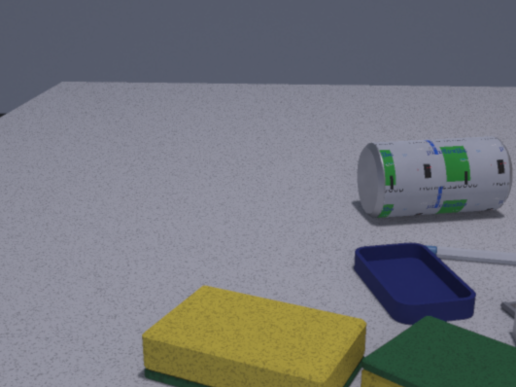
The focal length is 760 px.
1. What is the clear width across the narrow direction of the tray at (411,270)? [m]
0.051
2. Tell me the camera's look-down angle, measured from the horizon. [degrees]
19
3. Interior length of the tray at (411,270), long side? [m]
0.093
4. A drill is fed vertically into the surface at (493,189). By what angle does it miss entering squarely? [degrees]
84
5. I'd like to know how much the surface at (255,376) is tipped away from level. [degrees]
90
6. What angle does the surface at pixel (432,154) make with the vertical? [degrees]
55
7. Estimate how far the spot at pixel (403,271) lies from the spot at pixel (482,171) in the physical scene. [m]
0.147
